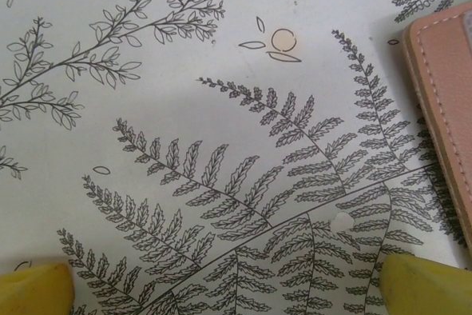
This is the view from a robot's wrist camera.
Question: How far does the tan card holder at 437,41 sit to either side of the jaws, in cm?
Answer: Right by 6 centimetres.

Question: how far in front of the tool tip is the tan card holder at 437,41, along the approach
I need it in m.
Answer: 0.03 metres.

